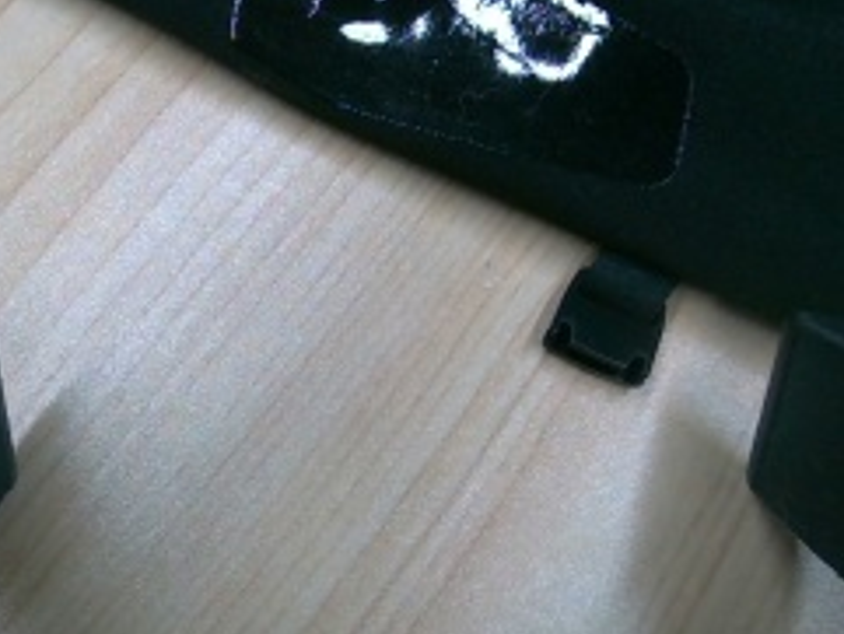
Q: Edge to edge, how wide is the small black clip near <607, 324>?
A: 1.4 cm.
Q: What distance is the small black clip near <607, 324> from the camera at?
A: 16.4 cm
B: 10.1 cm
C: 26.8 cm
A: B
